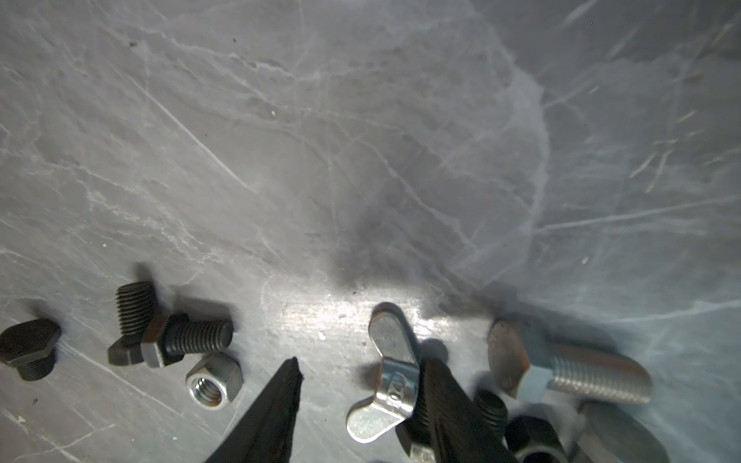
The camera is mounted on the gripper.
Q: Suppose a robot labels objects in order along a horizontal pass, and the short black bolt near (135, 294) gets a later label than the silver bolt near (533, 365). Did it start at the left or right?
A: right
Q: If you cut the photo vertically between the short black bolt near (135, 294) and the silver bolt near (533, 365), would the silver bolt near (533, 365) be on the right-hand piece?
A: yes
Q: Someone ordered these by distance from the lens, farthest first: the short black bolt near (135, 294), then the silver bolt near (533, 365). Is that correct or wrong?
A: correct
